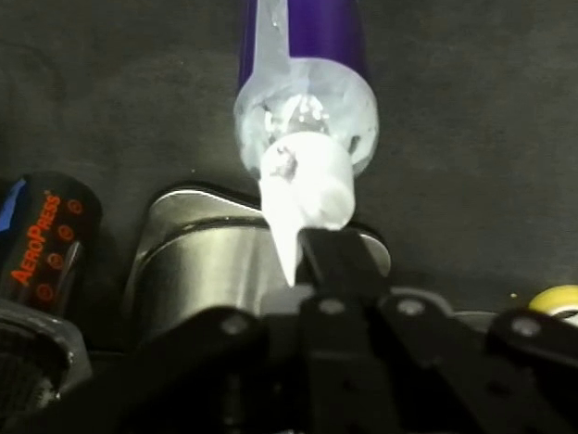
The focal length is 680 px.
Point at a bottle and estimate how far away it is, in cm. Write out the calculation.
Location: (307, 113)
Endpoints: (234, 107), (367, 84)
Apparent size = √((367 − 234)² + (107 − 84)²) = 135 px
True size ≈ 4.2 cm
Depth = focal length × true size / apparent size = 680 × 4.2 / 135 = 21.2 cm
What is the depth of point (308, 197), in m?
0.182
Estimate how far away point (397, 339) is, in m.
0.118
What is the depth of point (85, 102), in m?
0.398
